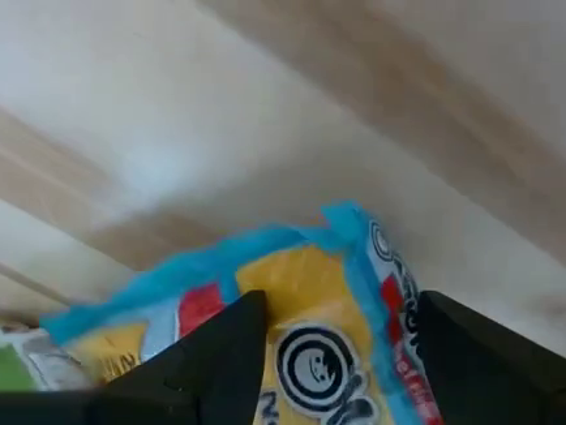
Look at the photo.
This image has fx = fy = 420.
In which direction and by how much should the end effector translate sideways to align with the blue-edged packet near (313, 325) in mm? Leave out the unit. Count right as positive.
-9
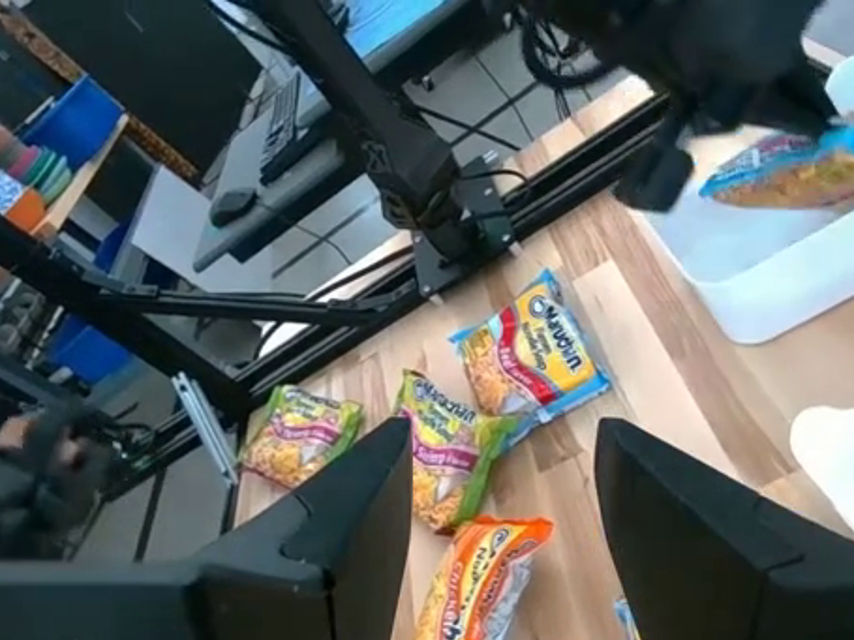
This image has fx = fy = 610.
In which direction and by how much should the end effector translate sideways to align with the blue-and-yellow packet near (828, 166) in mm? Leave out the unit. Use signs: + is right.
243
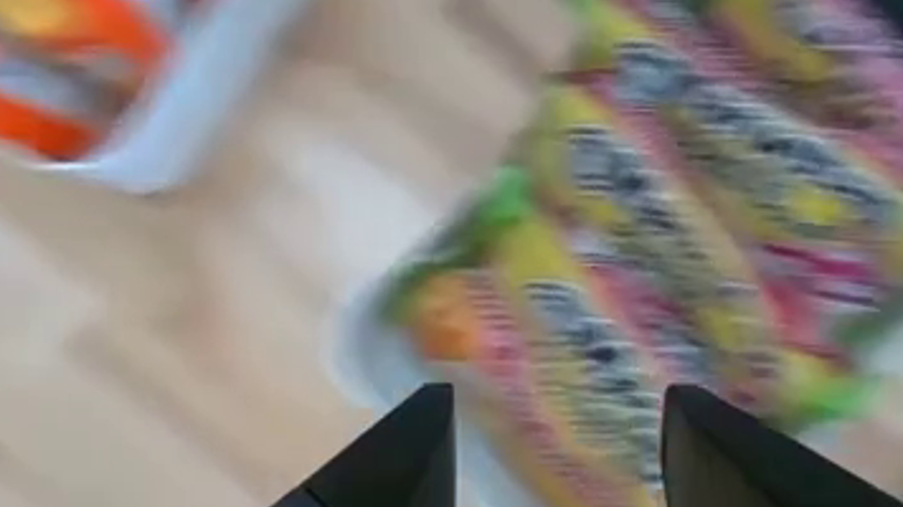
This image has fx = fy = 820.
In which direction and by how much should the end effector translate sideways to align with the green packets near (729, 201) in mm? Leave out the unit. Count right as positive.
65
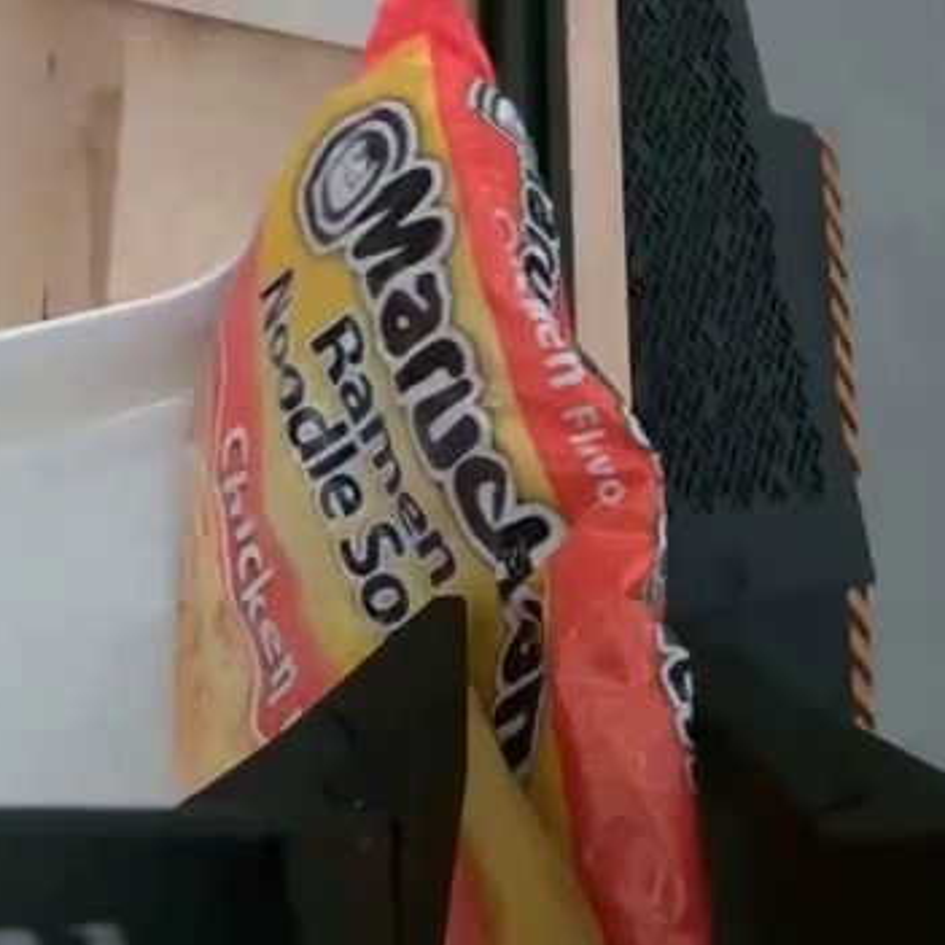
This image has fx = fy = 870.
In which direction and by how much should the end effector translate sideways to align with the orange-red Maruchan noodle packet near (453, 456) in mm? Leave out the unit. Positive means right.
-11
